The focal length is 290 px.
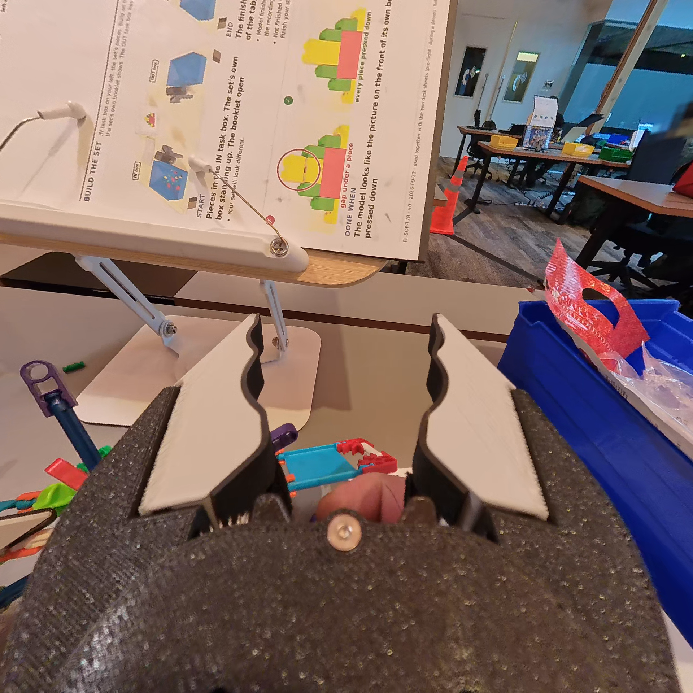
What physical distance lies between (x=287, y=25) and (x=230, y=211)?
0.140 meters

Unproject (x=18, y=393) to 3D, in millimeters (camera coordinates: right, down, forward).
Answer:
(-320, 46, 284)

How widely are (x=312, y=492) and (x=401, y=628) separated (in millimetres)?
209

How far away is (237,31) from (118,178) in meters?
0.134

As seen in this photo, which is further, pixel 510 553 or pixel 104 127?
pixel 104 127

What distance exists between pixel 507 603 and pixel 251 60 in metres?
0.302

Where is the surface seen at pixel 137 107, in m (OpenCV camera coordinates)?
(-0.145, -0.166, 0.202)

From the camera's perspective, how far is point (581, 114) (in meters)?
4.985

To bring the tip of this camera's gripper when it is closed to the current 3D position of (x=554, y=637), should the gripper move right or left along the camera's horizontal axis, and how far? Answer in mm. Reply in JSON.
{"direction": "right", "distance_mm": 28}

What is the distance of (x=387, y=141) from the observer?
198 mm

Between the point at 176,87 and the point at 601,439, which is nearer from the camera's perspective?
the point at 176,87

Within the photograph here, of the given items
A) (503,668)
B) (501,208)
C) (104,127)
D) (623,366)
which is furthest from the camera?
(501,208)

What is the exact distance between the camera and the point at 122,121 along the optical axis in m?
0.201

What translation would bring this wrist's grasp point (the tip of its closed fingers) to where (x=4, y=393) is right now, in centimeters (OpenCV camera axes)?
(-33.4, 6.0, 13.1)

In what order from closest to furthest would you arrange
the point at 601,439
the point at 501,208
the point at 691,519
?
the point at 691,519 < the point at 601,439 < the point at 501,208

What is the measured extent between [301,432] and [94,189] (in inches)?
9.62

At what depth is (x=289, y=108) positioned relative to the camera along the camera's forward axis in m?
0.202

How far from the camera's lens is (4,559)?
115mm

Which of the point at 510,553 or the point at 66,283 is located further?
the point at 66,283

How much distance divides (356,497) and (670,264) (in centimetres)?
316.1

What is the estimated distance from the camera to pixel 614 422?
0.716 ft

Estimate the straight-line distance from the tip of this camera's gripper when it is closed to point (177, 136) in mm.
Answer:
182

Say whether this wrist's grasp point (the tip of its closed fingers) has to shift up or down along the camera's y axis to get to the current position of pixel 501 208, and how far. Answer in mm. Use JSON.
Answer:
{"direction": "up", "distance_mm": 1883}

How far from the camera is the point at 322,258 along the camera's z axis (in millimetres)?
199

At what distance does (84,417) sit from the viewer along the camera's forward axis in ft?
0.881

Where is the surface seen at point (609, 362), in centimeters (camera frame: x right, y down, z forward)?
(26.8, 1.6, 29.7)

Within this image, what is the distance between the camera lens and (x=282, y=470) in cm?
16.6
